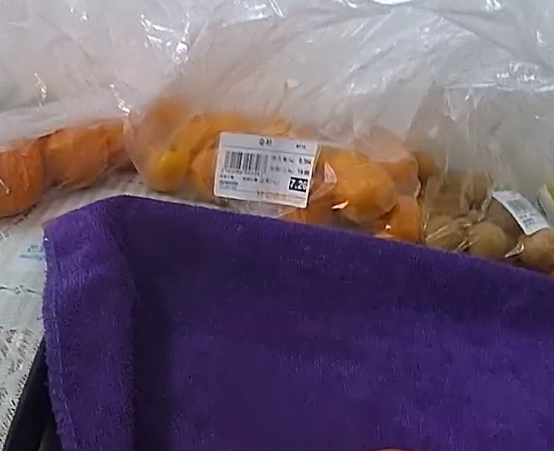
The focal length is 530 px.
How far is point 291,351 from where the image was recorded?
210mm

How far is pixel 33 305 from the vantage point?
0.691 ft

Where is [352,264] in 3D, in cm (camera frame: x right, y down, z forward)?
(3.4, 1.7, 23.2)

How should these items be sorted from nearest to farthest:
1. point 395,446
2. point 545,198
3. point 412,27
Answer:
point 395,446 < point 412,27 < point 545,198

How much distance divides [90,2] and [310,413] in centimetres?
17.9

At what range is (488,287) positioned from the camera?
24.0cm

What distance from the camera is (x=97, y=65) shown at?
0.18 meters

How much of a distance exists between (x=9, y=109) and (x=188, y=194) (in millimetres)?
124

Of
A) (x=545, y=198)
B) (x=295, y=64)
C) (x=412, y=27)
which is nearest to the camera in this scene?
(x=412, y=27)

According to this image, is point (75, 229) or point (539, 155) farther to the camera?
point (539, 155)

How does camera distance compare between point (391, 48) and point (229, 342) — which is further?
point (391, 48)

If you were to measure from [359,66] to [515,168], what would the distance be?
0.11m

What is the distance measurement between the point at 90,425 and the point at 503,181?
26.1 centimetres

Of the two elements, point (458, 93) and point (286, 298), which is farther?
point (458, 93)

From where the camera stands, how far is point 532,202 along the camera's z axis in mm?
302

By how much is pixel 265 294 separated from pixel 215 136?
0.359 feet

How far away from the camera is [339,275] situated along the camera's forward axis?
231 millimetres

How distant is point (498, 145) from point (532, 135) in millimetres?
22

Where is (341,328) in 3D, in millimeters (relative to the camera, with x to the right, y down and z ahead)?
(28, 45, 226)

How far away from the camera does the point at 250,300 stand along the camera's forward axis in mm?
224

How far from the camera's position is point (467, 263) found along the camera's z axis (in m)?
0.24

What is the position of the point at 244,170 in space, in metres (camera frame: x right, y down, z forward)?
(-0.018, -0.031, 0.293)

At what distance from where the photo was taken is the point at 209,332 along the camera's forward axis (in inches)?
8.27
